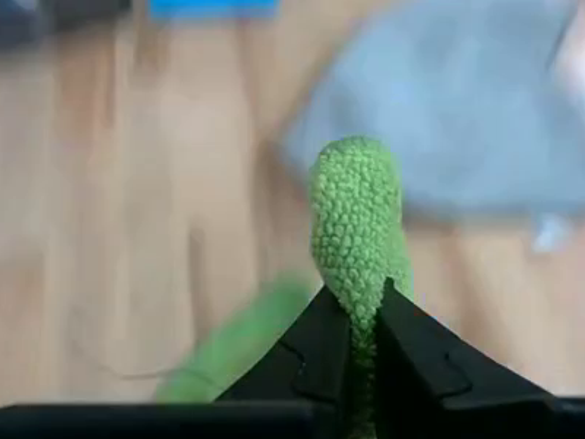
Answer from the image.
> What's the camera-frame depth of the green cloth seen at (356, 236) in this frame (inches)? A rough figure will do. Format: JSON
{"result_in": 4}
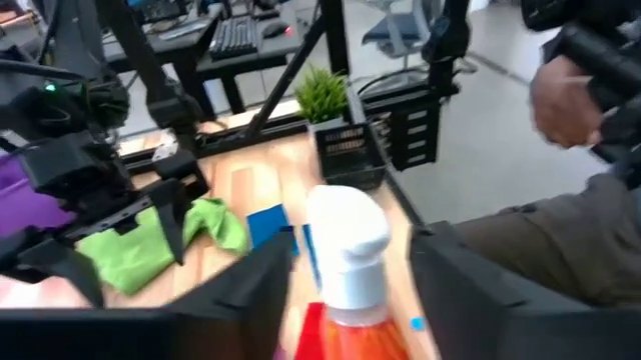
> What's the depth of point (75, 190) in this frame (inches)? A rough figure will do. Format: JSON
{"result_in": 11}
